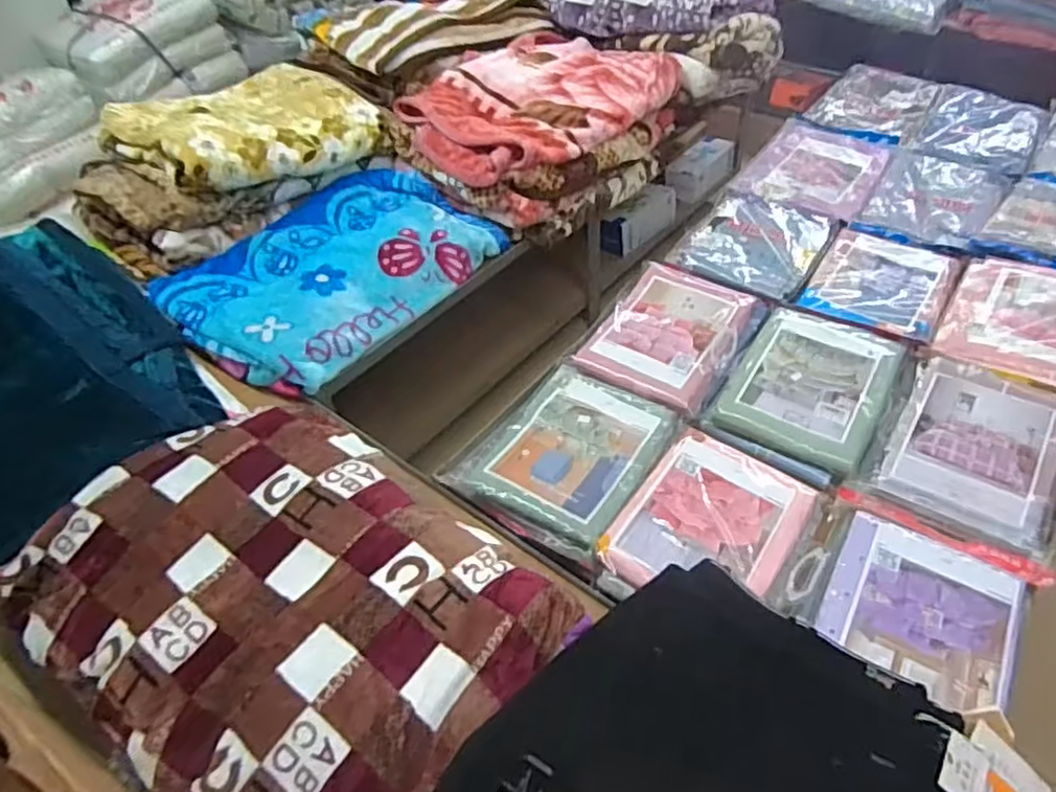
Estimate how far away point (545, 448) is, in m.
1.236
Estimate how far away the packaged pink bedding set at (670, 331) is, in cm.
145.0
